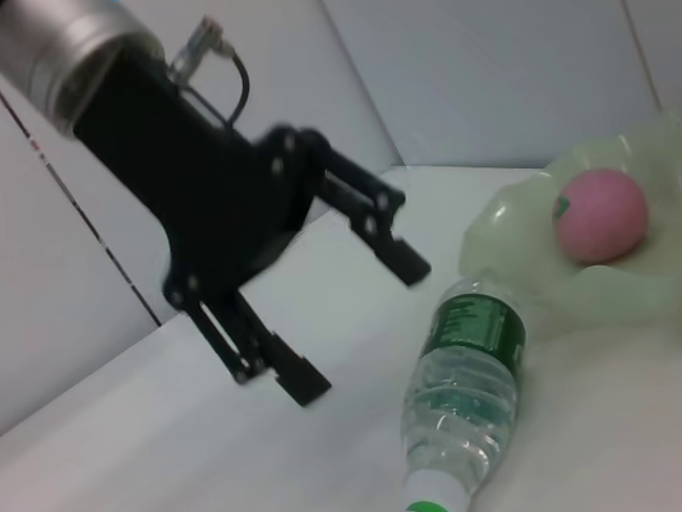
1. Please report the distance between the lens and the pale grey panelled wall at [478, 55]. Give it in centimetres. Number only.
74.1
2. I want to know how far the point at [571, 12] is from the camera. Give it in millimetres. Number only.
615
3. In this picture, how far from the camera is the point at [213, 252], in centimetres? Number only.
35.1
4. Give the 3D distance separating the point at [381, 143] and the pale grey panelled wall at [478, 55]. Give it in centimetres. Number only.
26.3
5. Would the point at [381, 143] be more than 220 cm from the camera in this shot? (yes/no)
No
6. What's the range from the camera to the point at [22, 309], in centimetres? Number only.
83.8
